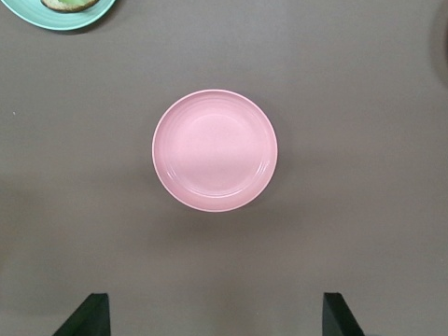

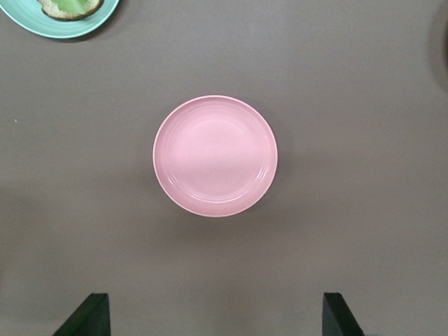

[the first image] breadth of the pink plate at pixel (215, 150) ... 198 millimetres
